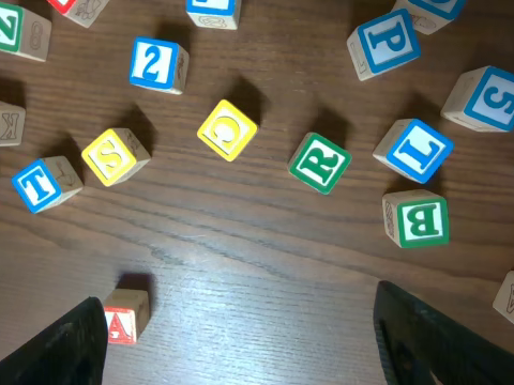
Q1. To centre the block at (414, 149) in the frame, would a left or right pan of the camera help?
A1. right

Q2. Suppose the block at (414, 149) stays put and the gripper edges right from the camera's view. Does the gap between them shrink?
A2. yes

